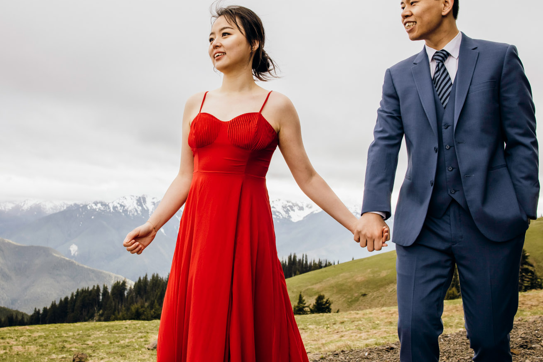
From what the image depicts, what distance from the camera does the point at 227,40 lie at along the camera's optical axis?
398cm

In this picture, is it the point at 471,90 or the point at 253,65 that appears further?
the point at 253,65

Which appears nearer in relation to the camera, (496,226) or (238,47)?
(496,226)

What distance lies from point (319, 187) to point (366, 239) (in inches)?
27.6

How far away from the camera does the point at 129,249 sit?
355 cm

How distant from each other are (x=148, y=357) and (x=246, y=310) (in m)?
16.0

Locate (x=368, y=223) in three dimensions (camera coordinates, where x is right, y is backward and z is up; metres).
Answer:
(0.72, -3.55, -0.31)

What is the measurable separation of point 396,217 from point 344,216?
1.27 feet

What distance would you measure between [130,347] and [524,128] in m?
21.6

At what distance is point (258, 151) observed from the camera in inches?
150

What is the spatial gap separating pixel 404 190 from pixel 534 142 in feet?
3.12

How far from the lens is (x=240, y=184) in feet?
12.3

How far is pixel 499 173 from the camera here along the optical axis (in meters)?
3.51

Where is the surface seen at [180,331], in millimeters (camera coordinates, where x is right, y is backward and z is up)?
(-737, -3656, -1207)

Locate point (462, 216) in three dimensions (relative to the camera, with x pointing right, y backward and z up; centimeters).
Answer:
(137, -351, -25)

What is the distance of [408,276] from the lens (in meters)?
3.59

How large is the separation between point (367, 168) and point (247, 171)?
97 cm

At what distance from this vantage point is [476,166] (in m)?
3.49

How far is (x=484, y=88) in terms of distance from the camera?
11.8 ft

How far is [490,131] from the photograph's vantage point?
11.6ft
